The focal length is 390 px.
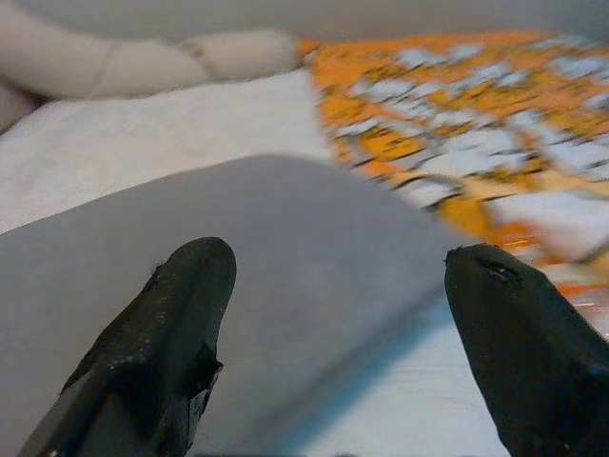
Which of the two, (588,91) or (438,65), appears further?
(438,65)

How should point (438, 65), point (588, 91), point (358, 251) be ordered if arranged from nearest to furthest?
point (358, 251), point (588, 91), point (438, 65)

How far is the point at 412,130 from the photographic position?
636 mm

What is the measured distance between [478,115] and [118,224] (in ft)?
2.09

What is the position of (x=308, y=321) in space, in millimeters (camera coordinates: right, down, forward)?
(0, 49, 210)

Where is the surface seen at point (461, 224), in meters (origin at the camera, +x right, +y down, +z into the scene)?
(0.160, -0.006, 0.412)

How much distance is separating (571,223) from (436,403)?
21.3 centimetres

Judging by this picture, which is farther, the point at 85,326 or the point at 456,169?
the point at 456,169

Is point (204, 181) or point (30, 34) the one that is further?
point (30, 34)

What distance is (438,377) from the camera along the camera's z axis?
0.929ft

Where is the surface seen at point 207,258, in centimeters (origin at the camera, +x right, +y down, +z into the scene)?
(-2.2, 0.6, 8.7)

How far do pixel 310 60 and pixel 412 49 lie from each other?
0.29 m

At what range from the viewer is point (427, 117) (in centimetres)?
68.3

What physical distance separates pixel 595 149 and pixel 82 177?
74.8 cm

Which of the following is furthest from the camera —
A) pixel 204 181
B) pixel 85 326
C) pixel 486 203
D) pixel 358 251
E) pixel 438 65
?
pixel 438 65

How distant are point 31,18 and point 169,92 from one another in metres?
0.33

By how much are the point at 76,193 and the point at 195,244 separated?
55.4cm

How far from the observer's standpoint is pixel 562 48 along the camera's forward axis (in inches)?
39.98

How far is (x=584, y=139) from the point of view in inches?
22.69

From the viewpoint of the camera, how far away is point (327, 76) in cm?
89.4

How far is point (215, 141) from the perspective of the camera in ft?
2.21

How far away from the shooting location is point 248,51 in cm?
96.7

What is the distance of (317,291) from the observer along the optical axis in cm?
22.0
